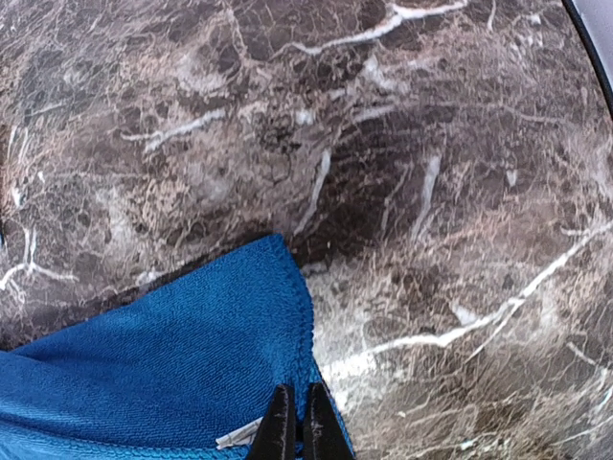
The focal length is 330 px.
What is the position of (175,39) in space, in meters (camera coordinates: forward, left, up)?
(0.150, 0.067, 0.104)

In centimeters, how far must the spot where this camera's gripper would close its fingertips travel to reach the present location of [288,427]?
2.4

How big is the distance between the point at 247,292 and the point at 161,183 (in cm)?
7.2

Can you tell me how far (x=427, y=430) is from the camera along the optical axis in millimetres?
160

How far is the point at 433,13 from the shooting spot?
14.0 centimetres

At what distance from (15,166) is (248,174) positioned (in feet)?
0.561

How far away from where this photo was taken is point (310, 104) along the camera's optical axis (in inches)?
5.88

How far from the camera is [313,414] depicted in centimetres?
7.5

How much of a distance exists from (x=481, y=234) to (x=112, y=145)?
20.2 centimetres

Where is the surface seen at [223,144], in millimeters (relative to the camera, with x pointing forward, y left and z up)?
(154, 36, 42)

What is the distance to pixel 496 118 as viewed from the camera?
142mm

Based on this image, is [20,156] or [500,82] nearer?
[500,82]

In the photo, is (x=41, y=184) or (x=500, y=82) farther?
(x=41, y=184)

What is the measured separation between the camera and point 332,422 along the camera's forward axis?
0.229 ft

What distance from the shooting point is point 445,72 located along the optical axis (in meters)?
0.143

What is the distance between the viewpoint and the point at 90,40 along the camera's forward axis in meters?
0.153

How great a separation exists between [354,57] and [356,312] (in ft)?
0.414

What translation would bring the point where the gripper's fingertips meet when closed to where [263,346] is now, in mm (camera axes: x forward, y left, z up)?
(37, 15, 4)

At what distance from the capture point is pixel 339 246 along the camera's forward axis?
0.506 feet

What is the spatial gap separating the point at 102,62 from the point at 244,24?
89 mm

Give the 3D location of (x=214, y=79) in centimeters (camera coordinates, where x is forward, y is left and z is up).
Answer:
(15.1, 4.3, 7.7)

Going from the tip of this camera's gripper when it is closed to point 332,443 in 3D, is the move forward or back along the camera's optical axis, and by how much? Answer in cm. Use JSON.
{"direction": "back", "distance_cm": 3.2}

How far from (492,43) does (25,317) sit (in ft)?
1.139

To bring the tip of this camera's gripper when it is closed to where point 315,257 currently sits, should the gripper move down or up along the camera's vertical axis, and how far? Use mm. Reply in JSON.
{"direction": "up", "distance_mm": 39}
